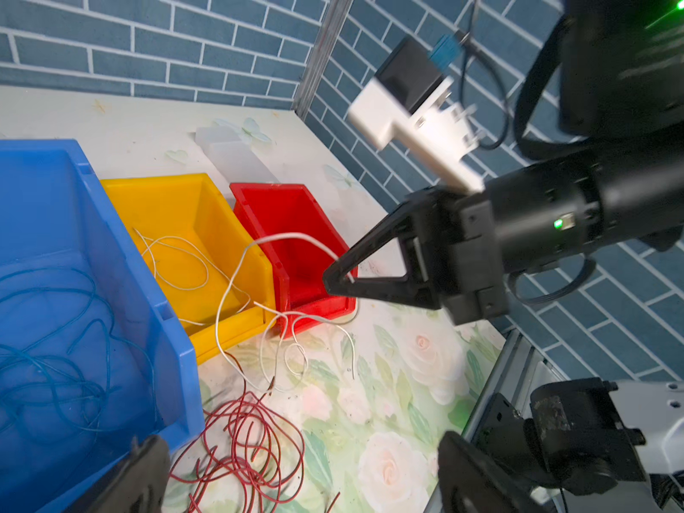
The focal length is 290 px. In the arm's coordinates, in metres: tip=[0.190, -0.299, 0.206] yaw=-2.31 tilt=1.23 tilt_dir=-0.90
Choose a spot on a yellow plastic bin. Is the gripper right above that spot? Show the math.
Yellow plastic bin: pixel (163, 205)
Where the gripper would land: (196, 501)
Gap right in the image ≈ -0.101 m
Gap up in the image ≈ 0.240 m
Image right, in the arm's axes = (cos(yaw), sin(yaw)) = (cos(-2.31), sin(-2.31)) = (-0.674, -0.739)
Image up, in the arm's axes = (-sin(yaw), cos(yaw)) = (0.739, -0.674)
Move = gap right × image right + gap up × image up = -0.101 × (-0.674, -0.739) + 0.240 × (0.739, -0.674) = (0.245, -0.087) m
New position = tip + move = (0.190, -0.299) + (0.245, -0.087) = (0.435, -0.386) m
Length of the move = √(0.245² + (-0.087)²) = 0.260 m
Lined up (within 0.02 m)? 0.260 ≥ 0.02, so no
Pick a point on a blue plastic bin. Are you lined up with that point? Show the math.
Blue plastic bin: pixel (7, 210)
Where the gripper would land: (196, 501)
Gap right in the image ≈ -0.199 m
Gap up in the image ≈ 0.166 m
Image right, in the arm's axes = (cos(yaw), sin(yaw)) = (cos(-2.31), sin(-2.31)) = (-0.674, -0.739)
Image up, in the arm's axes = (-sin(yaw), cos(yaw)) = (0.739, -0.674)
Move = gap right × image right + gap up × image up = -0.199 × (-0.674, -0.739) + 0.166 × (0.739, -0.674) = (0.257, 0.035) m
New position = tip + move = (0.190, -0.299) + (0.257, 0.035) = (0.447, -0.264) m
Length of the move = √(0.257² + 0.035²) = 0.259 m
Lined up (within 0.02 m)? 0.259 ≥ 0.02, so no
